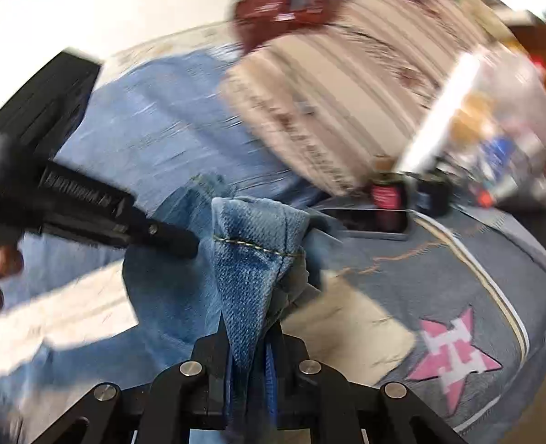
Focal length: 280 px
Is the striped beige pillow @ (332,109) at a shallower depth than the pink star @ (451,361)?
No
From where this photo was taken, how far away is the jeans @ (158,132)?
52.2 cm
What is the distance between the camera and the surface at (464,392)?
17.2 cm
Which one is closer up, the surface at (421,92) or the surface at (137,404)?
The surface at (137,404)
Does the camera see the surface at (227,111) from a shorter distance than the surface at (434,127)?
No
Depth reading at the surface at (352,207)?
45.0 cm
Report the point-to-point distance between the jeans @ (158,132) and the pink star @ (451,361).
59.6 cm
